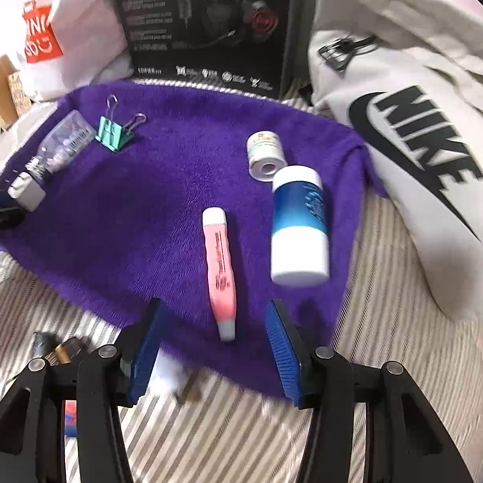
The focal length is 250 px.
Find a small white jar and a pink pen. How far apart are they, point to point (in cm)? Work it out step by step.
Small white jar: pixel (265, 153), depth ≈ 17.1 cm
Pink pen: pixel (221, 274), depth ≈ 15.1 cm
Gap in the image plane ≈ 9.1 cm
Depth gap = 17.1 − 15.1 = 2.0 cm
Straight-line distance = √(gap in the image plane² + depth gap²) = √(9.1² + 2.0²) = 9.3 cm
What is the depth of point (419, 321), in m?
0.14
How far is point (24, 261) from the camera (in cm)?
14.2
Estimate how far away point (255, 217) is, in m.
0.18
